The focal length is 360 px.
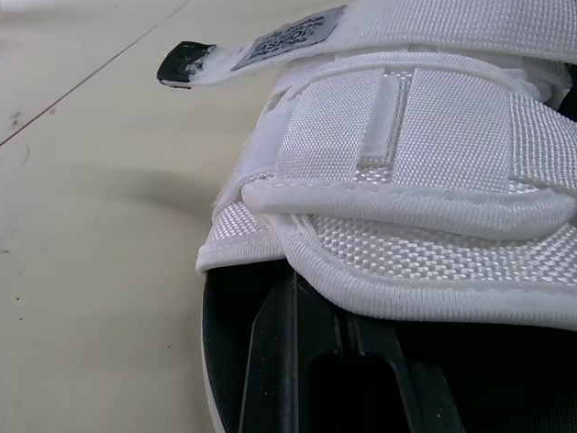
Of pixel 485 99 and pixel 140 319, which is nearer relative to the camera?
pixel 485 99

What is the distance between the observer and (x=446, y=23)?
82 mm

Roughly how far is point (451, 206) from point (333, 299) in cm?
2.6

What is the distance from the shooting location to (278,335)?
6.0 cm

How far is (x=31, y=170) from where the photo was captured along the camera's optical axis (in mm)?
182

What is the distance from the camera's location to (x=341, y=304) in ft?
0.199

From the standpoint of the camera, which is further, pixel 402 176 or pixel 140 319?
pixel 140 319

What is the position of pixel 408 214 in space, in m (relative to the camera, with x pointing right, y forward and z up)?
(0.021, 0.063, 0.000)

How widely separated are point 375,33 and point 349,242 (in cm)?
5.4

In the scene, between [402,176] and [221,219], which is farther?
[221,219]

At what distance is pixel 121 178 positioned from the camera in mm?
169

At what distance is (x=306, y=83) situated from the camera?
90 mm

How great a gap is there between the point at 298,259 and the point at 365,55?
0.051 m

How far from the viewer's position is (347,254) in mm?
64

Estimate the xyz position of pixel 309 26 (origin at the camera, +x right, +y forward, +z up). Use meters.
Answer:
(0.006, 0.102, 0.054)

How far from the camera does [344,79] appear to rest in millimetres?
83

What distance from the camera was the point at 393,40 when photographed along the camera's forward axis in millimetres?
83

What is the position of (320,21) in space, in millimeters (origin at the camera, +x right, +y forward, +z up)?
(9, 100, 54)

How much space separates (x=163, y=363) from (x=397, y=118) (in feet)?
0.299

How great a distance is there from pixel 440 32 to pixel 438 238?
5.0 centimetres
